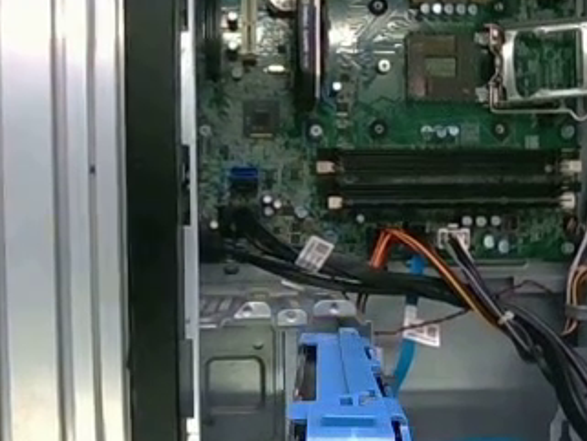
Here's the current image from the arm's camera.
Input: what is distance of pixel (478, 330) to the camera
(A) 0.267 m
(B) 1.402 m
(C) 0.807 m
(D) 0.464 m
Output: D
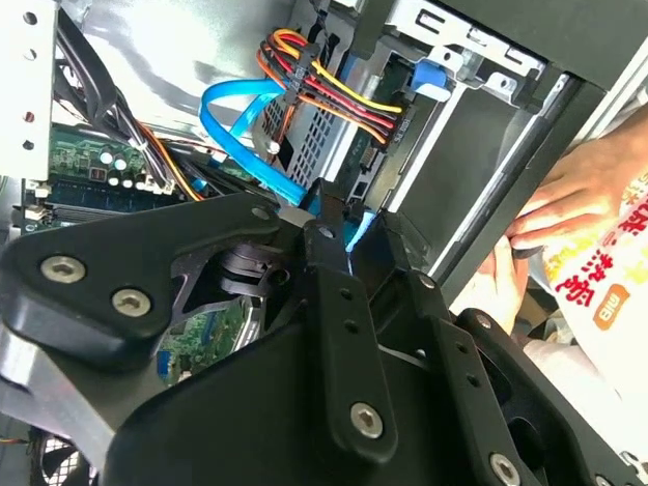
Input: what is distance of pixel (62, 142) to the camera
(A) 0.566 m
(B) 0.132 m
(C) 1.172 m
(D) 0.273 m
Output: D
